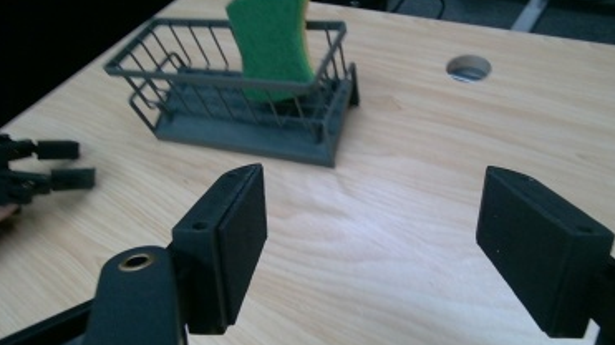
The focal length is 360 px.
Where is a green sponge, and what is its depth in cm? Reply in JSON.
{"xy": [266, 12], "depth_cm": 32.3}
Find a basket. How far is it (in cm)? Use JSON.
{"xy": [287, 126], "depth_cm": 38.0}
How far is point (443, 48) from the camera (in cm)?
44.6
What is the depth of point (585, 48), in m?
0.407
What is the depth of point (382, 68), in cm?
44.1
